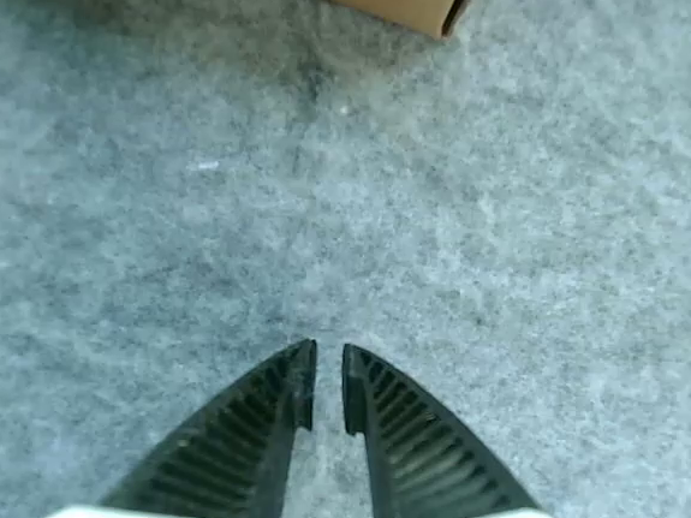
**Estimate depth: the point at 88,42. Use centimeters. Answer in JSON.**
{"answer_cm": 13.9}

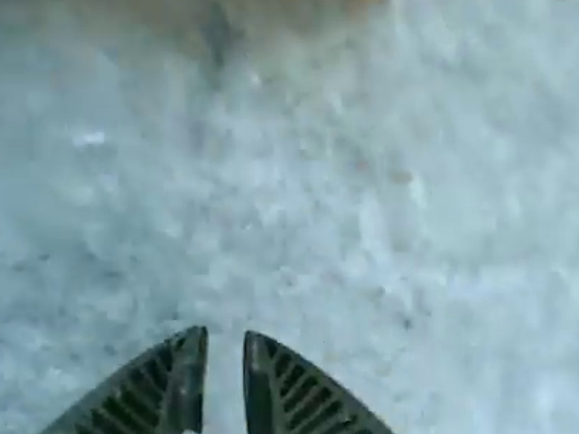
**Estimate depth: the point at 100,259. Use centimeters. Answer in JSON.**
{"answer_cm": 13.4}

